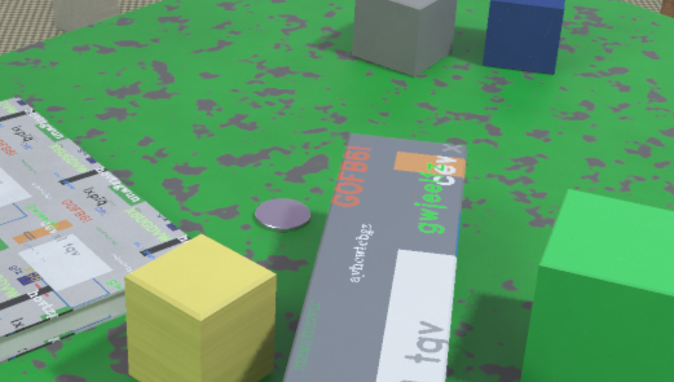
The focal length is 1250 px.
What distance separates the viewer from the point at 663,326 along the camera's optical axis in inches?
14.52

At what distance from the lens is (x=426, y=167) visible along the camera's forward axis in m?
0.438

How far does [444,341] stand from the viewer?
35.4 centimetres

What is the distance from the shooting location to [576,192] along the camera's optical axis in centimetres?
40.9

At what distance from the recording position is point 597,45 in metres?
0.629

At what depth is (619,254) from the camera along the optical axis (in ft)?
1.243

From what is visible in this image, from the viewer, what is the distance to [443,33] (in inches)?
23.44

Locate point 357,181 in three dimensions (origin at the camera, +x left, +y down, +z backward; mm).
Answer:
(-7, -3, -427)

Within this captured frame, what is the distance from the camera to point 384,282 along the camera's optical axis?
37.7 cm

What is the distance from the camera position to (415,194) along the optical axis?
0.422m

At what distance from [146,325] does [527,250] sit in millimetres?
157

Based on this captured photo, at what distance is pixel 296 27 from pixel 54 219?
217 mm

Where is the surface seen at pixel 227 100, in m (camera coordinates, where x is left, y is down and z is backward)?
(0.049, -0.040, -0.557)

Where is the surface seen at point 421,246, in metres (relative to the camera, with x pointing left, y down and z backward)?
(-0.027, 0.018, -0.395)
